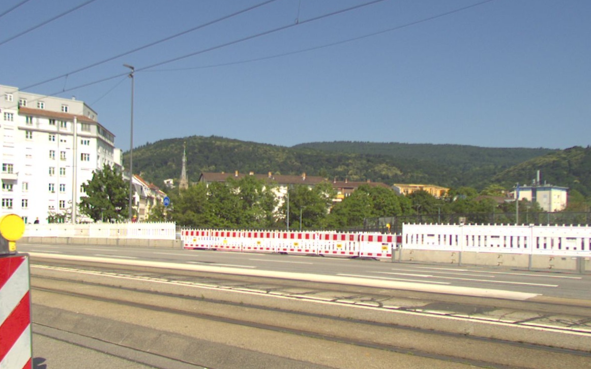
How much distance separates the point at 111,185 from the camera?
2785 inches

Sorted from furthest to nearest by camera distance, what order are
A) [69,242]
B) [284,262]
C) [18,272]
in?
[69,242] → [284,262] → [18,272]

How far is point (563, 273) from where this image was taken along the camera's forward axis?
16.4 m

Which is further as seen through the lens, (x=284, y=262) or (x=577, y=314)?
(x=284, y=262)

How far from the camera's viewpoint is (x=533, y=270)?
683 inches

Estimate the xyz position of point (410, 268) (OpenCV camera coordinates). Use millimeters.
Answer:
(3788, 2759, 17613)

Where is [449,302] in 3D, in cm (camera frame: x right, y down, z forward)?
(233, 176, 805)

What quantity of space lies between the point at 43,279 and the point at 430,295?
7.83 metres

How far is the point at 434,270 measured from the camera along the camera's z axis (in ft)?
55.0

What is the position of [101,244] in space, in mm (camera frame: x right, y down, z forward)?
(-12440, 3744, 31164)

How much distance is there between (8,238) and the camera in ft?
129

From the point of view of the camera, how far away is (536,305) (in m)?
8.03

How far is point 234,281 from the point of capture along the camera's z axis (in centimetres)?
1048

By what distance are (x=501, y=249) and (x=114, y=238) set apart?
22.2 m

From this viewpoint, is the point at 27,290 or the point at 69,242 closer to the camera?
the point at 27,290

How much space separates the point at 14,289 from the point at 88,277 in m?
2.08

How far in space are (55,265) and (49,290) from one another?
6100mm

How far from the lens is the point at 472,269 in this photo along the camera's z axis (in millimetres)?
17660

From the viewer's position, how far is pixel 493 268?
1799 centimetres

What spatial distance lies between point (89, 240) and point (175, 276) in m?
23.6

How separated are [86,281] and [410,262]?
13002 mm

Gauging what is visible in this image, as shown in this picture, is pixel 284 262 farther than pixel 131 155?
No

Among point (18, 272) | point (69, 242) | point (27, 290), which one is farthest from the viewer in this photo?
point (69, 242)
